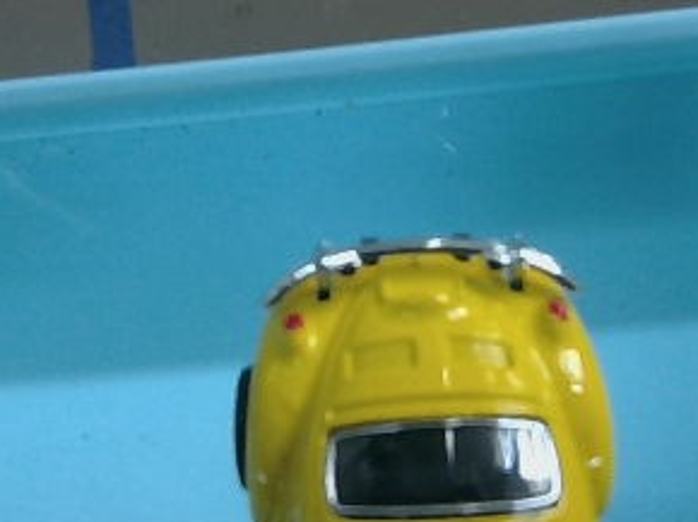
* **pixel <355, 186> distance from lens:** 26.2 centimeters
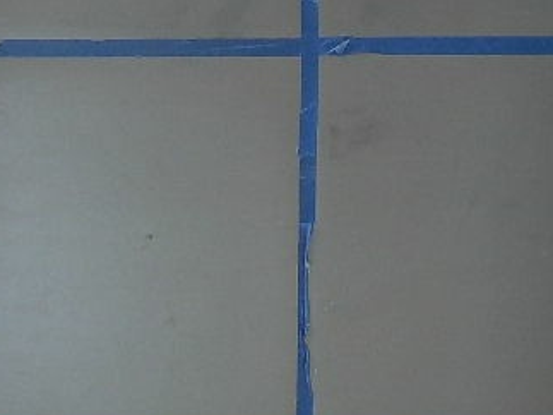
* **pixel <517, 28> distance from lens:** 45.0 centimeters
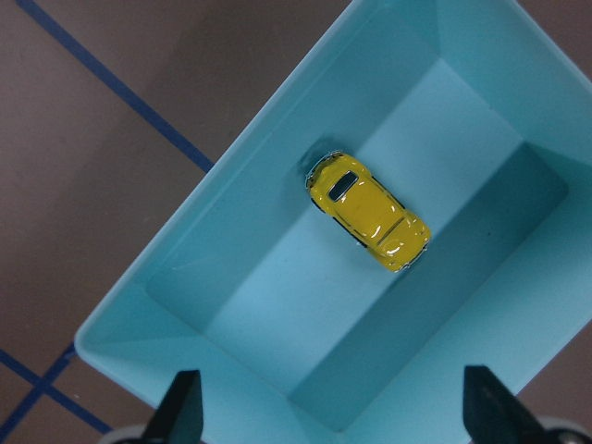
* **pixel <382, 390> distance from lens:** 38.5 centimeters
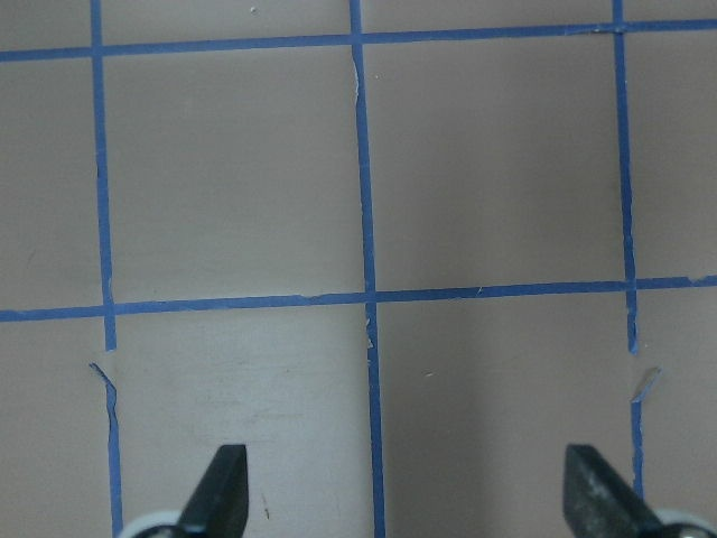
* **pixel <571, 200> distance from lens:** 48.1 centimeters
